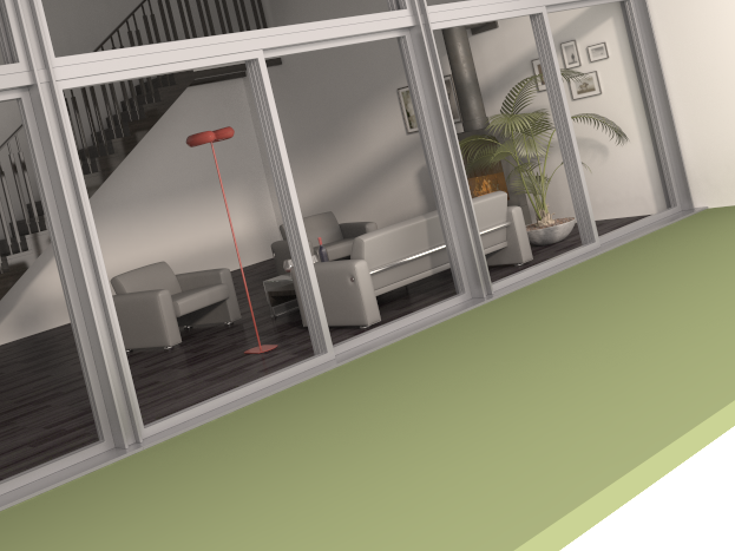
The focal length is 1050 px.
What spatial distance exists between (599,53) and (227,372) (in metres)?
5.40

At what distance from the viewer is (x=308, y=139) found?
14.4 m

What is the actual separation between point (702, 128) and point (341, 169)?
532cm

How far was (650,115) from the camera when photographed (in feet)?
34.0

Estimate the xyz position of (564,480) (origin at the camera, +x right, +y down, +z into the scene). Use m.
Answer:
(0.77, 0.79, 4.24)

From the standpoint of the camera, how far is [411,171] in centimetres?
1317

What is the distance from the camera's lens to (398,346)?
7.38 m

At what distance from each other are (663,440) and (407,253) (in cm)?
436

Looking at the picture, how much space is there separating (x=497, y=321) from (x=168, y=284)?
3975mm

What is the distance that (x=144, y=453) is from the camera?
19.9 ft

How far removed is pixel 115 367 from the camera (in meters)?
6.22

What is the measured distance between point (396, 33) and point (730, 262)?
9.76ft

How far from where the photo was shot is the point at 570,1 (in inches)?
370

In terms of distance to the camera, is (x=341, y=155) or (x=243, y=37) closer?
(x=243, y=37)

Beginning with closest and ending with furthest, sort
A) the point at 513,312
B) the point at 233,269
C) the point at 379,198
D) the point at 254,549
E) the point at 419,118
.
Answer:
the point at 254,549 < the point at 513,312 < the point at 419,118 < the point at 379,198 < the point at 233,269

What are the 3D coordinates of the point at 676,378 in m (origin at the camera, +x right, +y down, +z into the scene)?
(1.49, 0.49, 5.22)

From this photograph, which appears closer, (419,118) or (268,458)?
(268,458)

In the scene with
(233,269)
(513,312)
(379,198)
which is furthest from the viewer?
(233,269)

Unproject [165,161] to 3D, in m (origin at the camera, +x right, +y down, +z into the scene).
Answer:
(-2.78, -1.57, 14.24)

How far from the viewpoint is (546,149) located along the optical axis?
11.6 meters

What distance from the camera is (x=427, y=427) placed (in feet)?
17.5

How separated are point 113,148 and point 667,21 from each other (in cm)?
659

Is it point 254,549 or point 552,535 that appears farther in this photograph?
point 254,549
